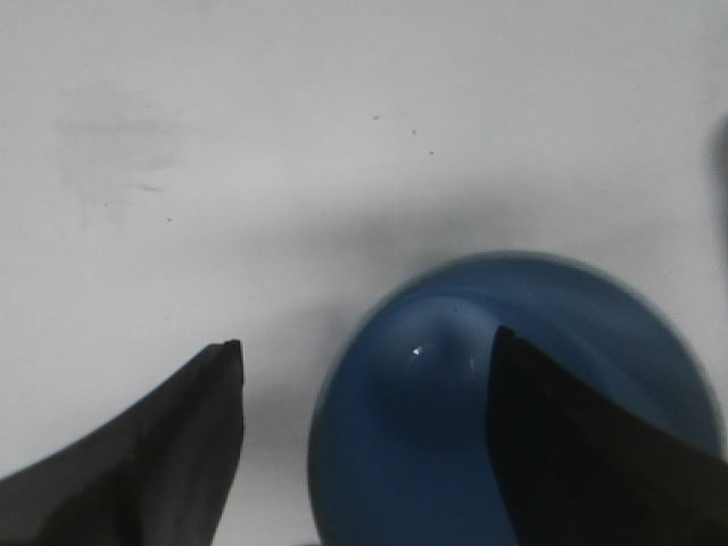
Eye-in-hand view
**Give the 3D distance separating the spot at pixel (127, 75) and the spot at pixel (47, 200).**
1.9 inches

**From the camera, how far is the spot at pixel (381, 108)?**
7.4 inches

**distance from camera to the spot at pixel (449, 331)?**
7.2 inches

**Along the viewing direction, how far away is the spot at pixel (619, 26)?**
7.6 inches

**What's the z-distance of the spot at pixel (329, 89) from the camera?**
7.4 inches

**What's the distance between the spot at pixel (449, 331) and the spot at pixel (329, 89)?**
3.5 inches

**camera to the spot at pixel (127, 75) distance pls**
7.3 inches

